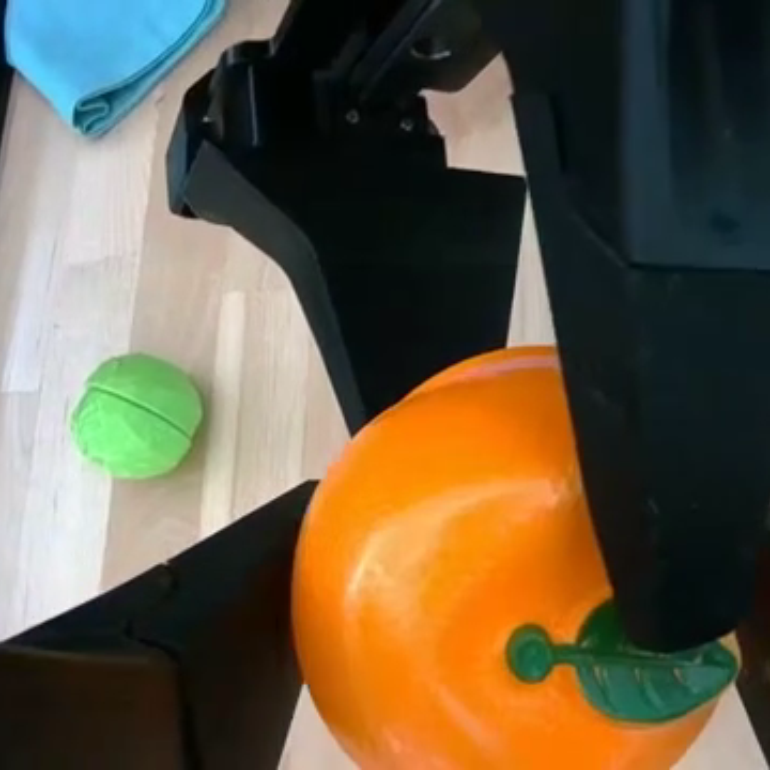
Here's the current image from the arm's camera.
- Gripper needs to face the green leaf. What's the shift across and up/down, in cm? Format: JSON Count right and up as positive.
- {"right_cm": 0.9, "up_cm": -0.1}
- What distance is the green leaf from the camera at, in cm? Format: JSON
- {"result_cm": 7.7}
